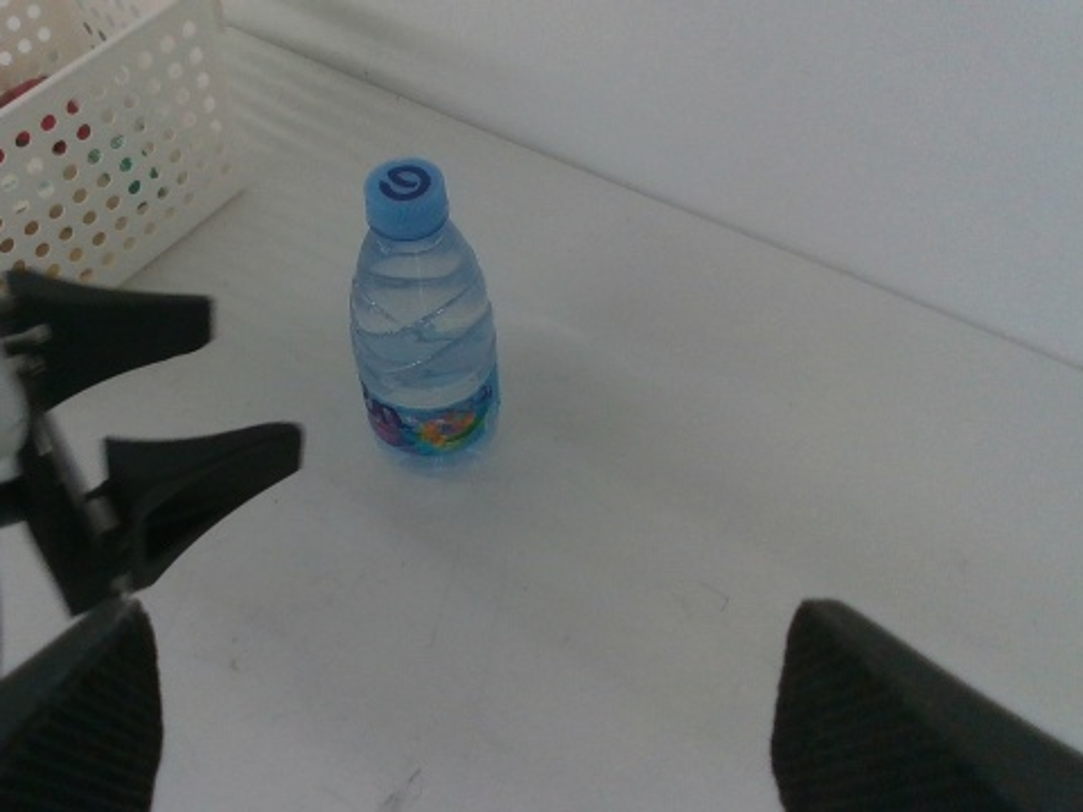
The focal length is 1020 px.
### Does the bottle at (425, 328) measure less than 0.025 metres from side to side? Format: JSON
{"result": false}

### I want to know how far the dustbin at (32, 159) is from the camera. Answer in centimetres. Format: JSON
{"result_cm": 49.6}

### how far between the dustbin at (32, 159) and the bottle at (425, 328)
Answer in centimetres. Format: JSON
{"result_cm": 22.2}

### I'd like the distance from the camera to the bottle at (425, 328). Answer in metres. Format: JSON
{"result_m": 0.417}

